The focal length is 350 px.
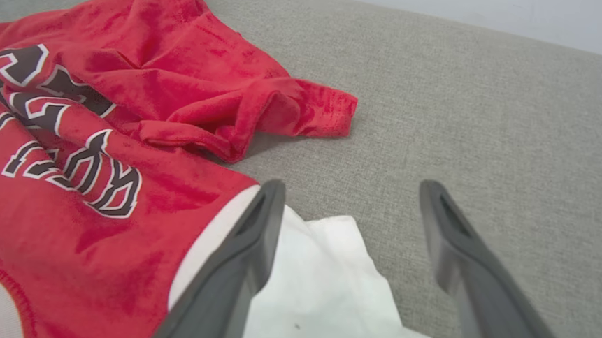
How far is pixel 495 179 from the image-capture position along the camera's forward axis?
0.703 feet

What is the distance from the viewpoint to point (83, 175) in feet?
0.74

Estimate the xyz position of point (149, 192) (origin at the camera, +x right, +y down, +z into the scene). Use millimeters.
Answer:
(-87, 14, 209)

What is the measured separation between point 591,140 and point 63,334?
0.36 metres

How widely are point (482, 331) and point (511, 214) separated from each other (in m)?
0.17

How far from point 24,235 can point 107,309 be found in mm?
54

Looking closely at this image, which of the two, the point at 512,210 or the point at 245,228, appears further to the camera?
the point at 512,210

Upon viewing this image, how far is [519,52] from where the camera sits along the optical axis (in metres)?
0.32

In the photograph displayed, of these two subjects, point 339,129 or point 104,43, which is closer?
point 339,129

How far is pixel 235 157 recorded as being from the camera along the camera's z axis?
0.23 m

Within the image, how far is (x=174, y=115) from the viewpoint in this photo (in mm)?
224

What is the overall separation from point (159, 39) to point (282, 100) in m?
0.15

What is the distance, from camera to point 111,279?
16.7 cm

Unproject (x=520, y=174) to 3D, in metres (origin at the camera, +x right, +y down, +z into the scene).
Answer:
(0.151, 0.004, 0.216)

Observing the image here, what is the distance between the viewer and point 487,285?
67mm

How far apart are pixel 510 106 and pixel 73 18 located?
0.38 meters

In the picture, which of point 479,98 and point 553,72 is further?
point 553,72

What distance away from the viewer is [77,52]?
23.4 cm

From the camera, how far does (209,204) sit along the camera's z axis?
18.5 cm

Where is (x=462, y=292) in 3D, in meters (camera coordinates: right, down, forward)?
(0.036, 0.028, 0.072)

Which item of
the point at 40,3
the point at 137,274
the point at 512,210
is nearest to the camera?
the point at 137,274

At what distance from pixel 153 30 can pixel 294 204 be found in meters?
0.20

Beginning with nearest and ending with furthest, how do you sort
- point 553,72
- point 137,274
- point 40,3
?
point 137,274 < point 553,72 < point 40,3
